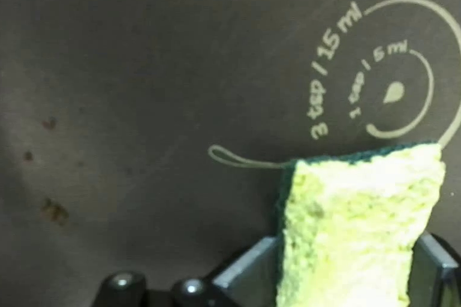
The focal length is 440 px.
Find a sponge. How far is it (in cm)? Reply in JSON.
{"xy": [362, 222], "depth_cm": 13.7}
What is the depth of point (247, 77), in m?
0.13
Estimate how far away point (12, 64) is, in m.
0.11
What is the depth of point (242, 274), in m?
0.13
